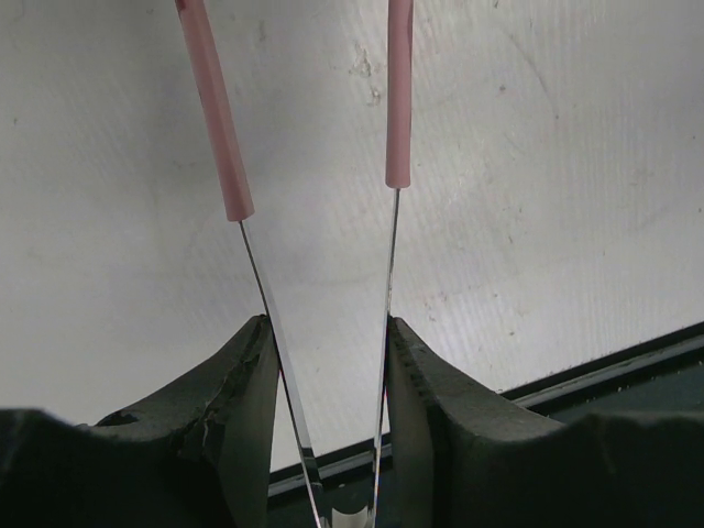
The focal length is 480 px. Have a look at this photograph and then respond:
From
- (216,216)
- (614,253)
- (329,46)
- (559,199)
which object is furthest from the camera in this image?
(614,253)

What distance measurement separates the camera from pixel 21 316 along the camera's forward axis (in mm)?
217

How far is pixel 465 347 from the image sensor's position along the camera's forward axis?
0.267m

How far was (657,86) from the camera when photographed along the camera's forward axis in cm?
21.6

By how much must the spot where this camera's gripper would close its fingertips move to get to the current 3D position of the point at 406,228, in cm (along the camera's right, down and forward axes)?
(3.2, -3.7, 7.9)

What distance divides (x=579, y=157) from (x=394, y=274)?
0.102 m

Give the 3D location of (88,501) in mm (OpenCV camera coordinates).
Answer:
(-23, 21, 41)

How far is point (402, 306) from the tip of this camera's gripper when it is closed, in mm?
104

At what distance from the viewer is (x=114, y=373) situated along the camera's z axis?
239 mm

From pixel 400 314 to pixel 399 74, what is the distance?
117 millimetres

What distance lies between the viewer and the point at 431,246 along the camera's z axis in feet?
0.770

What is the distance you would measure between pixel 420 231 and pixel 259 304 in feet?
0.283

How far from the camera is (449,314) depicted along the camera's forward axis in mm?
255

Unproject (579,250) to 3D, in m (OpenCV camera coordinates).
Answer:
(0.117, -0.007, 0.250)

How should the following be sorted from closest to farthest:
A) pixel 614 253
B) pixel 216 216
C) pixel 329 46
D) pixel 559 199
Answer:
pixel 329 46, pixel 216 216, pixel 559 199, pixel 614 253

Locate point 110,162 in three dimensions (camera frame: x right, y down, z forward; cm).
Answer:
(-10.0, -4.2, 19.3)

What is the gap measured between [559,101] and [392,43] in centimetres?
8.1

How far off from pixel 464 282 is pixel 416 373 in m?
0.158

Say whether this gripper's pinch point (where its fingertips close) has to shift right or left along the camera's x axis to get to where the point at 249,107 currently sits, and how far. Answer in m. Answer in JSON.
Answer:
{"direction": "left", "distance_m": 0.036}

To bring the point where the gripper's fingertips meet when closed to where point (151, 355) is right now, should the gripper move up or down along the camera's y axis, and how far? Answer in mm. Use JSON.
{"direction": "down", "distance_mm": 27}

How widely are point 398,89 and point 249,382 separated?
0.473 ft

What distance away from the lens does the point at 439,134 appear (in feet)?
0.689

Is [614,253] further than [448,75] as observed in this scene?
Yes

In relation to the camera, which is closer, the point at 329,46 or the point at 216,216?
the point at 329,46

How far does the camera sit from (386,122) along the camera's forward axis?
204 millimetres

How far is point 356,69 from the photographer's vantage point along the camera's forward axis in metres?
0.193
